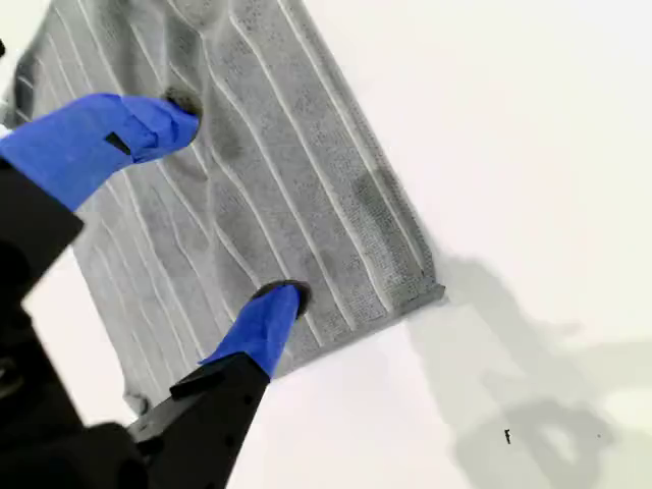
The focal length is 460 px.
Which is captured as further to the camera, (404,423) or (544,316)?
(404,423)

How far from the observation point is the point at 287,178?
230mm

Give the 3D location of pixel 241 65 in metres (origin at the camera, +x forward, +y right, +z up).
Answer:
(0.234, -0.045, 0.090)

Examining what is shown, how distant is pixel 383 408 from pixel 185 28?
22.5 centimetres

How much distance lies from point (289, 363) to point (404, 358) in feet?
0.238

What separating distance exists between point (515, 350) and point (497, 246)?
41 mm

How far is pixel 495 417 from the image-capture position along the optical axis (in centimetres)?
18.6

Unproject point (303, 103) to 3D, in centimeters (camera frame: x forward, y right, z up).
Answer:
(21.7, -1.3, 6.6)

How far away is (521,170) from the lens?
164mm

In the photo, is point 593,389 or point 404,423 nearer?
point 593,389

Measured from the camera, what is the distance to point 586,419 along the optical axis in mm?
165

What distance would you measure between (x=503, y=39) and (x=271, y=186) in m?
0.125

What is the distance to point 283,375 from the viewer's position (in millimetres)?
256

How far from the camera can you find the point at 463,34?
168mm

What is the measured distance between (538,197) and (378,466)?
0.152 metres

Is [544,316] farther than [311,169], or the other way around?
[311,169]

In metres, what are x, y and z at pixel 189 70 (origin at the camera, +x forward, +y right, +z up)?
(0.257, -0.078, 0.096)

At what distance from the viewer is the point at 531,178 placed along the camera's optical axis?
16.2 centimetres

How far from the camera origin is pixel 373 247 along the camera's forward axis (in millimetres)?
207

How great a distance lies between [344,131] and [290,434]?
0.559 feet

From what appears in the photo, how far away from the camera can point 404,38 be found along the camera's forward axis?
0.597 ft
